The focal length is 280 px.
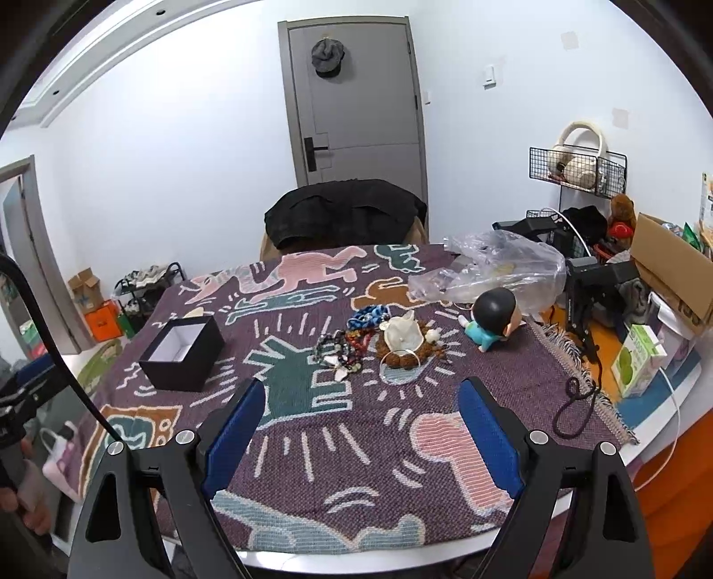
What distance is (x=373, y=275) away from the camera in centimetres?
57.5

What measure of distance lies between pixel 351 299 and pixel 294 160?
4.749 feet

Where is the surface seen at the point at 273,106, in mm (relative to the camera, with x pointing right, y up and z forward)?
(-550, 1262, 1327)

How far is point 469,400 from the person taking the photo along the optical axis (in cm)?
10.2

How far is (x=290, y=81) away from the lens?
1.246m

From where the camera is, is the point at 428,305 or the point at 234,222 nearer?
the point at 428,305

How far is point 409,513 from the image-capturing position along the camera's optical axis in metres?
0.187

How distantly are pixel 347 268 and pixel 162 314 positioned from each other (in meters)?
0.460

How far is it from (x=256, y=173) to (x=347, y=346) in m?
1.623

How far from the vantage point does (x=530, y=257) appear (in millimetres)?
366

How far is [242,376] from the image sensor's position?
0.356 meters

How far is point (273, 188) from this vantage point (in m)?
1.618

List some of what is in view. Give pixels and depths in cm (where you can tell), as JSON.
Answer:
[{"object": "small figurine", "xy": [490, 319], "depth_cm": 31.3}, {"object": "crumpled clear plastic bag", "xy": [490, 271]}, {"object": "juice carton", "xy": [637, 361]}]

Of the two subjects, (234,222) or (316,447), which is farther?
(234,222)

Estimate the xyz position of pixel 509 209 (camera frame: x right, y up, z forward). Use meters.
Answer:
(0.602, 0.394, 0.945)

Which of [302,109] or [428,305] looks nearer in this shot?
[428,305]

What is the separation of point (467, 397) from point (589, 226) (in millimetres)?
659

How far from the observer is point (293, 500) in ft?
0.673
